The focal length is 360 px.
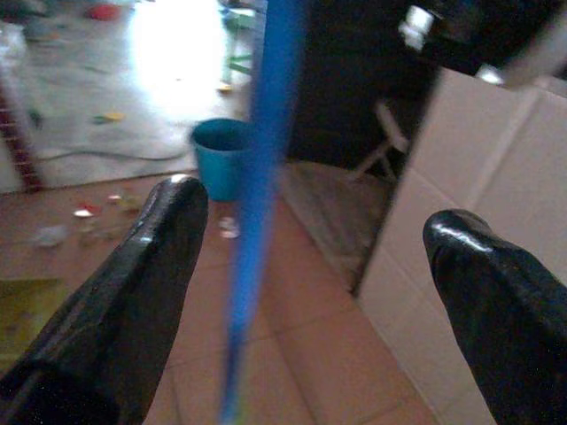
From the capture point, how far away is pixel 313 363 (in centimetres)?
92.4

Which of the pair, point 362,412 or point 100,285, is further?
point 362,412

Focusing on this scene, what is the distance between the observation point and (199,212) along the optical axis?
0.098 m

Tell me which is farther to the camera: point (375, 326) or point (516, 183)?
point (375, 326)

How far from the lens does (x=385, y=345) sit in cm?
99.1

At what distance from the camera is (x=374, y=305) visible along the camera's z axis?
40.19 inches

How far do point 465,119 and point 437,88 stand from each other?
0.107m

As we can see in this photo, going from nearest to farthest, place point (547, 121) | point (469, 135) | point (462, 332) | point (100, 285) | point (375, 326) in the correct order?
point (100, 285), point (462, 332), point (547, 121), point (469, 135), point (375, 326)

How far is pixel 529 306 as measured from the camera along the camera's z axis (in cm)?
6.5

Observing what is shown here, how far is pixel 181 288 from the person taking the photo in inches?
3.45

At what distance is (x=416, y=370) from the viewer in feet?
2.948

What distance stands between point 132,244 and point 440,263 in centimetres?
7.5

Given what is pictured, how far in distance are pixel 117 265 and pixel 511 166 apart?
27.39 inches

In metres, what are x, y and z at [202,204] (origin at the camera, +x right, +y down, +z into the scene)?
(-0.023, -0.002, 0.101)

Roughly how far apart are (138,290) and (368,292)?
1.033 m

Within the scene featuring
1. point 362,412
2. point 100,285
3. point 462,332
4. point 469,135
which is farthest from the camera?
point 362,412

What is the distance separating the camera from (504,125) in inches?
24.19

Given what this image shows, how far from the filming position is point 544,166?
0.567 m

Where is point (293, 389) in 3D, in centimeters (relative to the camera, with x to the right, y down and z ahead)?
(2.0, 43.1, 87.0)

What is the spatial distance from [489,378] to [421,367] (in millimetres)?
932

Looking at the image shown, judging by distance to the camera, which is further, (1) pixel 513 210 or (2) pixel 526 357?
(1) pixel 513 210

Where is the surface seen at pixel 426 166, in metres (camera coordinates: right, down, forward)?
(0.309, -0.097, 0.788)

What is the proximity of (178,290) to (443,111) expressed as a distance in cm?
76.3
